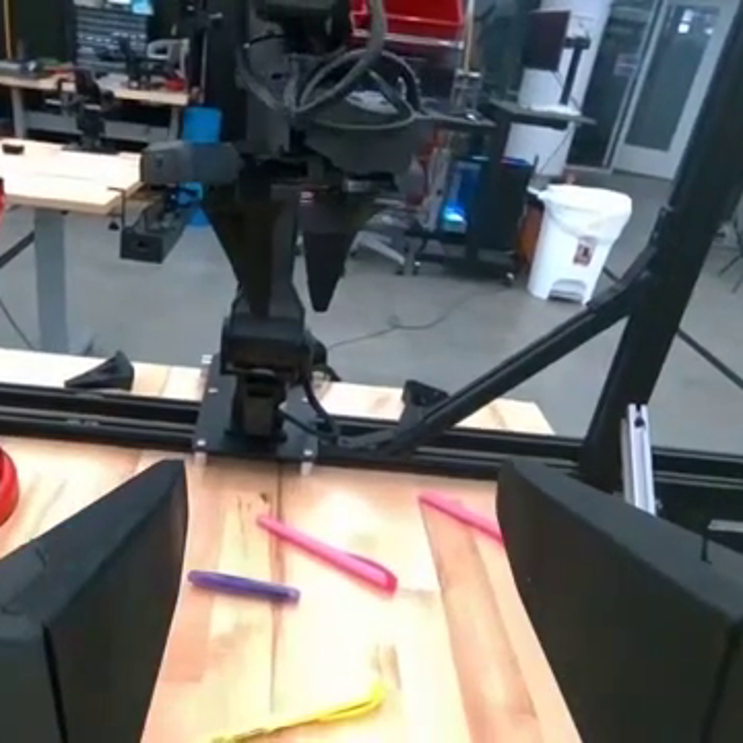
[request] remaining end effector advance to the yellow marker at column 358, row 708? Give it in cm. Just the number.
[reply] 24.7
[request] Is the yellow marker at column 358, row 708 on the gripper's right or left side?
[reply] right
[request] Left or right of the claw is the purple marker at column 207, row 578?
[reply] left
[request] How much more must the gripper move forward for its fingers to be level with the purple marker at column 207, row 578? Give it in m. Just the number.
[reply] 0.345
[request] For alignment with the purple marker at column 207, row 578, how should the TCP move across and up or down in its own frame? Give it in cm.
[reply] left: 7.6 and down: 27.5
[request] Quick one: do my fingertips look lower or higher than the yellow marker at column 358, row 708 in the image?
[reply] higher
